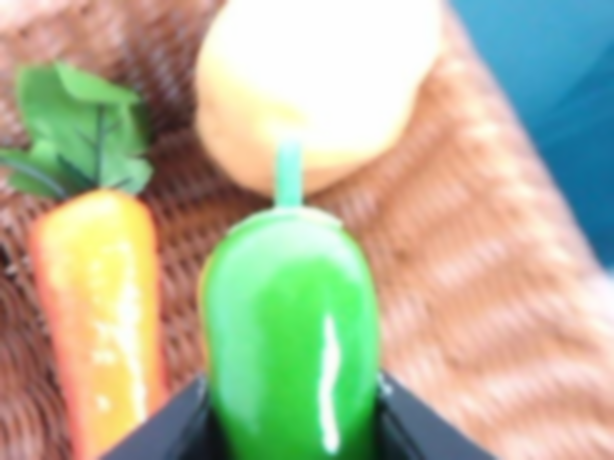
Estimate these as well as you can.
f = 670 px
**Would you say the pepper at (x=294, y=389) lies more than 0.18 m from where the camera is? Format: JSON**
{"value": false}

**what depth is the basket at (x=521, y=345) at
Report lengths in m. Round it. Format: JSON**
{"value_m": 0.21}

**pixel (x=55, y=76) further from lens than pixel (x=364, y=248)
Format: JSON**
{"value": false}

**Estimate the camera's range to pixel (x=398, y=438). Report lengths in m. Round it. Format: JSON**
{"value_m": 0.10}

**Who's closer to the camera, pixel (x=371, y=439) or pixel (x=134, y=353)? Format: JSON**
{"value": "pixel (x=371, y=439)"}

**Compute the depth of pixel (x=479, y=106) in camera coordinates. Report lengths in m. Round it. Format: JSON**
{"value_m": 0.22}

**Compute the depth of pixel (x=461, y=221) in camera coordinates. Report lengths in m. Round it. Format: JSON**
{"value_m": 0.22}

